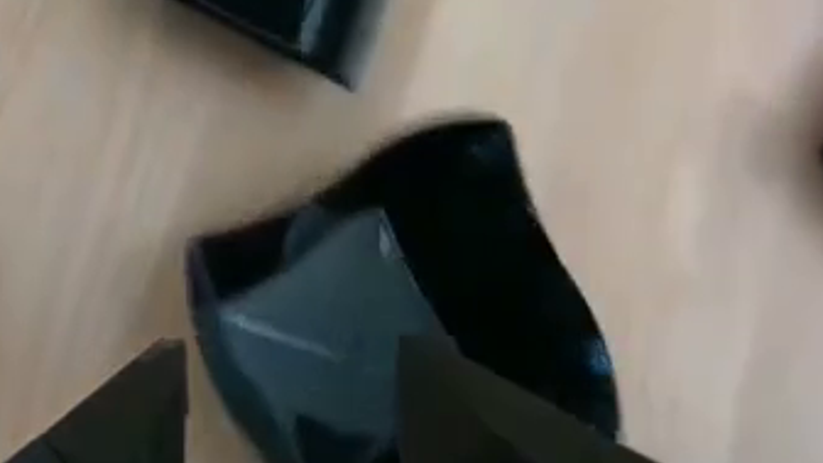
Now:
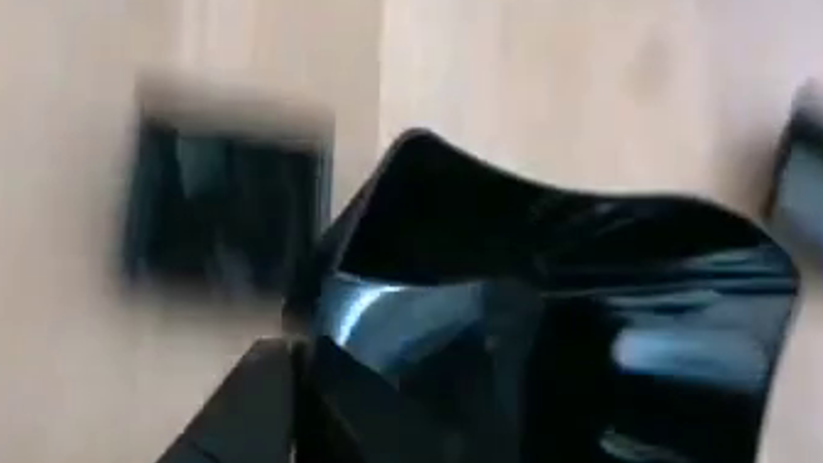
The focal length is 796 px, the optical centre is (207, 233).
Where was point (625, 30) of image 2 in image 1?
out of view
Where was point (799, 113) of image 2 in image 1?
out of view
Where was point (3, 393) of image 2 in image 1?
out of view
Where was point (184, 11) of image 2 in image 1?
out of view
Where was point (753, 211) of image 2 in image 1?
[813, 142]
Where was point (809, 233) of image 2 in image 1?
out of view
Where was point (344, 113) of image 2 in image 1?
out of view
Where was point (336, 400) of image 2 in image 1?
on the gripper
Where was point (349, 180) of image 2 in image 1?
out of view
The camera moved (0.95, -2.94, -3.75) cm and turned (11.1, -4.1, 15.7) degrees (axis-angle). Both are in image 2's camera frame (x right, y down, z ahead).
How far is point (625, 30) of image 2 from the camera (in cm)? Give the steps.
Same point in image 1: out of view, so can't triangulate
Estimated depth ≈ 31.2 cm
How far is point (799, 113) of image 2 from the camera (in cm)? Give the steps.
Same point in image 1: out of view, so can't triangulate
Estimated depth ≈ 30.2 cm
